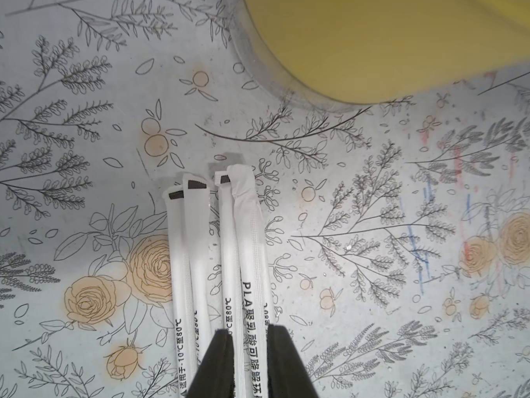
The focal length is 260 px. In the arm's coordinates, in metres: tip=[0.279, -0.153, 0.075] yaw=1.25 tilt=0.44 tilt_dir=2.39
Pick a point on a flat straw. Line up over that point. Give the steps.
Flat straw: at (248, 269)
Spot straight below the gripper: (226, 271)
Error right in the picture ≈ 0.013 m
Error up in the picture ≈ 0.001 m
Picture right, in the arm's axes = (cos(yaw), sin(yaw)) = (cos(1.25), sin(1.25)) = (0.315, 0.949)
Picture up, in the arm's axes = (-sin(yaw), cos(yaw)) = (-0.949, 0.315)
Move = error right · picture right + error up · picture up = 0.013 · (0.315, 0.949) + 0.001 · (-0.949, 0.315) = (0.003, 0.013) m
Goal = tip + move = (0.279, -0.153) + (0.003, 0.013) = (0.282, -0.140) m
Length of the move = √(0.003² + 0.013²) = 0.013 m
Lined up before moving (within 0.02 m)? 0.013 < 0.02, so yes
